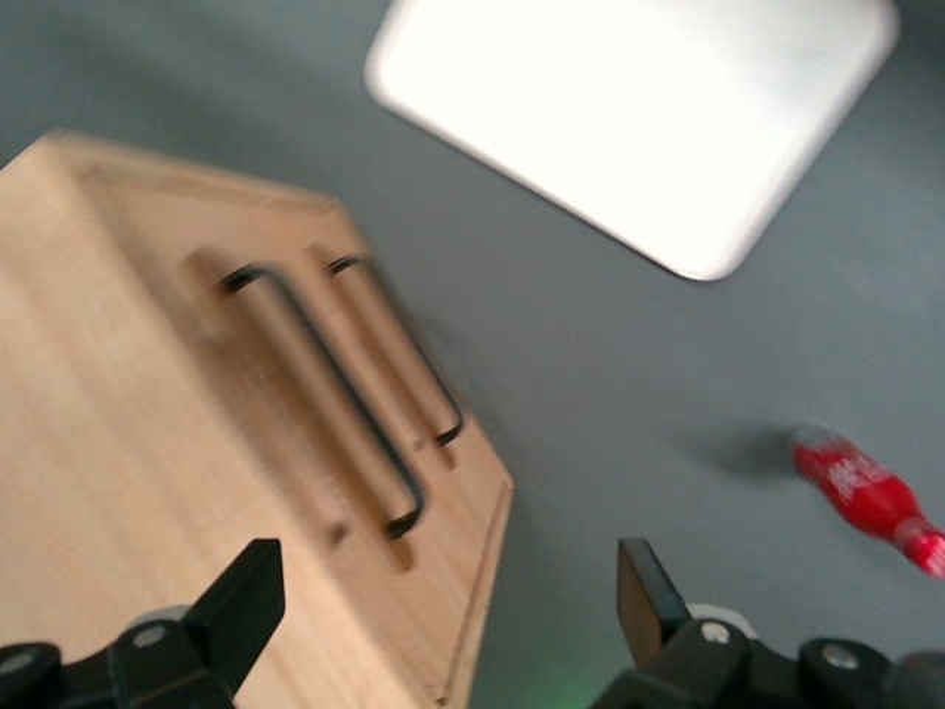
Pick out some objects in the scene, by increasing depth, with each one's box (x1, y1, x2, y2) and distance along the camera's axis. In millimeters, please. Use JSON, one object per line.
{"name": "wooden cabinet", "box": [0, 134, 512, 709], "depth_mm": 254}
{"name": "red soda bottle", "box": [791, 427, 945, 579], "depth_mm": 430}
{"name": "white rectangular tray", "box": [366, 0, 898, 281], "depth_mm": 511}

